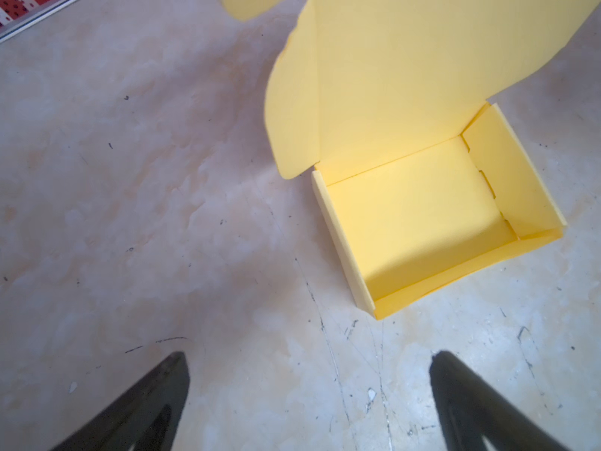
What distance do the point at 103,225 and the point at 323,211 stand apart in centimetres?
18.8

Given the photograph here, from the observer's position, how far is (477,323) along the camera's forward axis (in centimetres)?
19.6

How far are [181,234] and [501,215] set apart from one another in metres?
0.28

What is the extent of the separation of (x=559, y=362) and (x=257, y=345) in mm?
233

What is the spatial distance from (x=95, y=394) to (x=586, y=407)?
366 millimetres

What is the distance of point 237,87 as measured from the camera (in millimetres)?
249

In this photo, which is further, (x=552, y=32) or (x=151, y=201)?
(x=151, y=201)

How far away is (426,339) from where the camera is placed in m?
0.20

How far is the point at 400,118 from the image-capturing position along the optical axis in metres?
0.17

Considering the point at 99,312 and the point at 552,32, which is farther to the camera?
the point at 99,312

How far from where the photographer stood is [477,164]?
0.728 ft

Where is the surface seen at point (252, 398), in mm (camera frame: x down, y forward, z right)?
(120, 191, -35)

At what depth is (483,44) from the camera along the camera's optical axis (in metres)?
0.14

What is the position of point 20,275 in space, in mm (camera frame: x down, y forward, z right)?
(38, 218, -228)

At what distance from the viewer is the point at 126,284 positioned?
213 mm

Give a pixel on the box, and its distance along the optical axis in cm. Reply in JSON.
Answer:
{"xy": [420, 218], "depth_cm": 21.5}

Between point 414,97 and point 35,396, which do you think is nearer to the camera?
point 414,97

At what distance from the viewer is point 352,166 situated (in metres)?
0.21
